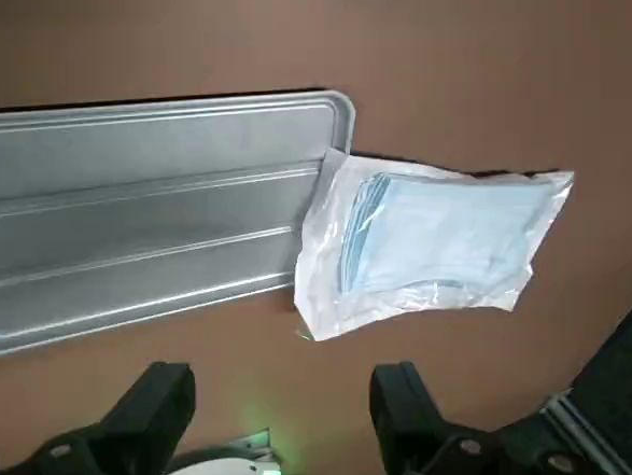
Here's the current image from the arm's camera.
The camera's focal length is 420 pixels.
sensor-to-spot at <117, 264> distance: 0.254 metres.
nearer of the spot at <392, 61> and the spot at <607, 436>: The spot at <392, 61>.
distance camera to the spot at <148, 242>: 0.253 metres.
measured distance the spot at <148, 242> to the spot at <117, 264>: 0.023 metres.
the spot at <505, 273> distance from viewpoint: 0.380 metres.
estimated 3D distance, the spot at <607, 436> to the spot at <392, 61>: 0.822 metres.
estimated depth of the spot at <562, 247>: 0.451 metres.
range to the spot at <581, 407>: 0.770 metres.
